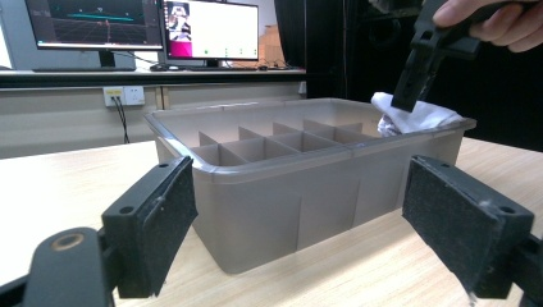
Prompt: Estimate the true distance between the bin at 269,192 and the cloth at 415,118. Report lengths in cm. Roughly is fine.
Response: Roughly 20 cm in a straight line.

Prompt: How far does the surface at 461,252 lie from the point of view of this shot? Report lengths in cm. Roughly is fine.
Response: The camera is 7 cm from the surface at 461,252.

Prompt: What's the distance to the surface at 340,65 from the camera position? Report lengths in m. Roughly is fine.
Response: About 1.42 m.

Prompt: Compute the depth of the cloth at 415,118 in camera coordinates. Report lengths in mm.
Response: About 292 mm.

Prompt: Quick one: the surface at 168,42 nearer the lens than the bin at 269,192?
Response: no

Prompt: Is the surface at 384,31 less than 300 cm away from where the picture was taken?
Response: yes

